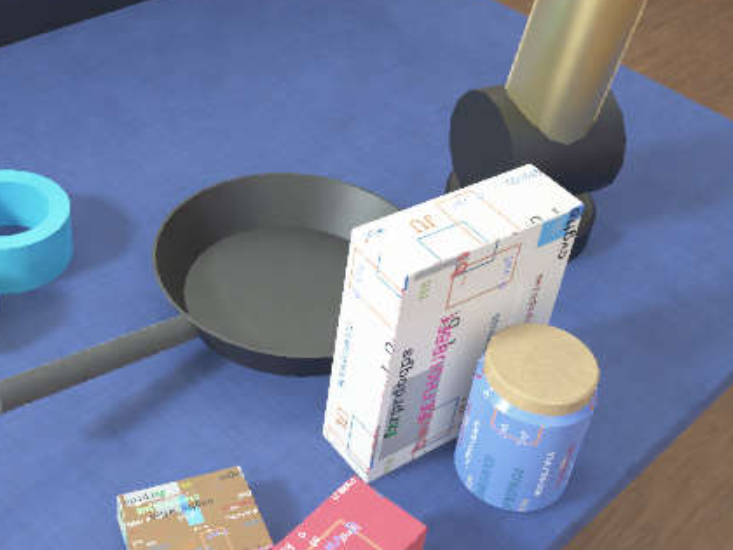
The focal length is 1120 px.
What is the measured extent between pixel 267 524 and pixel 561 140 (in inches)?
16.49

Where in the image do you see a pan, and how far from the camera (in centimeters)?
[236, 281], 96.1 centimeters

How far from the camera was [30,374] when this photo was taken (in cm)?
76.2

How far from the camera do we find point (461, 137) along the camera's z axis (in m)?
1.022

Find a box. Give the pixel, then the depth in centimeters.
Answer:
(192, 535), 72.9 centimeters

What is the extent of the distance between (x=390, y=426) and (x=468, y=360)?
74mm

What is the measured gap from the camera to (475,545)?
78.6cm

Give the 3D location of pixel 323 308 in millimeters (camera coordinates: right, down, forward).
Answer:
(-36, 28, 950)

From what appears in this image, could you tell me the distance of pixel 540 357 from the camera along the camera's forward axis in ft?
2.528

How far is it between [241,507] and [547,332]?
0.799 ft

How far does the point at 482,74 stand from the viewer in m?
1.298

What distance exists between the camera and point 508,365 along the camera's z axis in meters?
0.760

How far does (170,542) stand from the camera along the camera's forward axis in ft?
2.372

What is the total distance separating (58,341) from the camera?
0.887m

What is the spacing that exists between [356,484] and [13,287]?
1.211 feet

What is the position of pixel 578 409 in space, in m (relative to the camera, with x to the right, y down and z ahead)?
(0.142, 0.090, 0.753)
